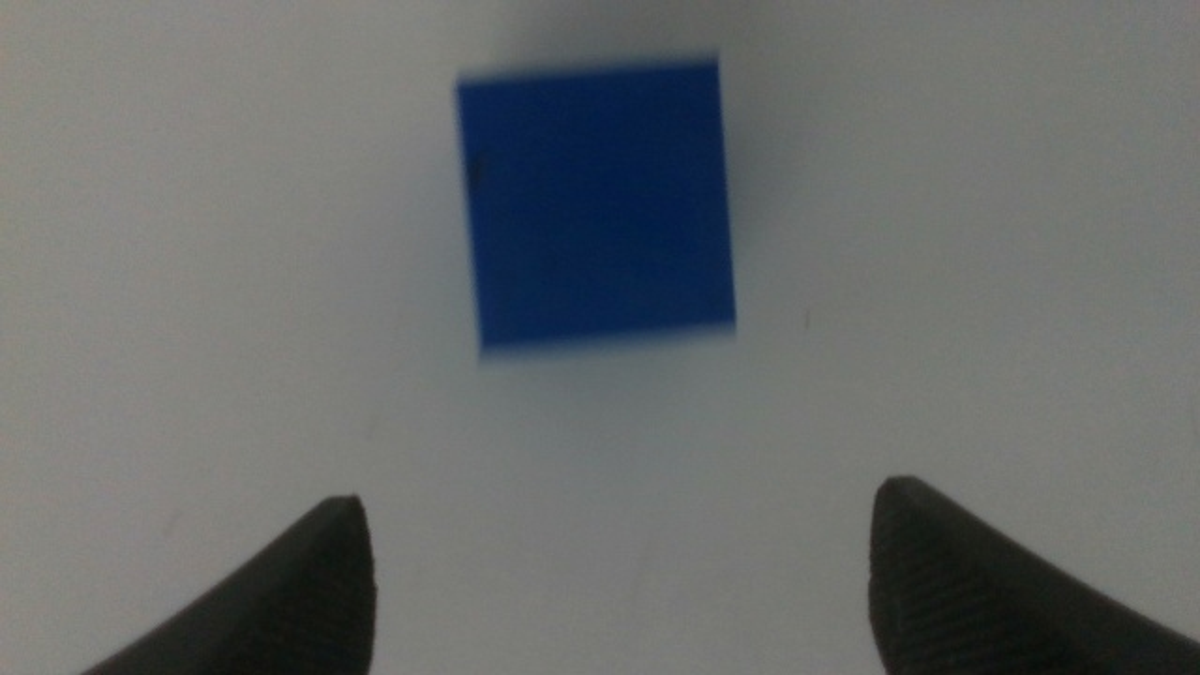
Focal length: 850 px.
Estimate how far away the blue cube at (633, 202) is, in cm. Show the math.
Actual size ≈ 5.0 cm
Edges: (469, 215), (725, 195)
Apparent size = √((725 − 469)² + (215 − 195)²) = 257 px
Depth = focal length × actual size ÷ apparent size = 850 × 5.0 ÷ 257 = 16.5 cm
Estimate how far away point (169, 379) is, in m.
0.213
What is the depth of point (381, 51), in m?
0.209
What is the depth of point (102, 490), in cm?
21.4
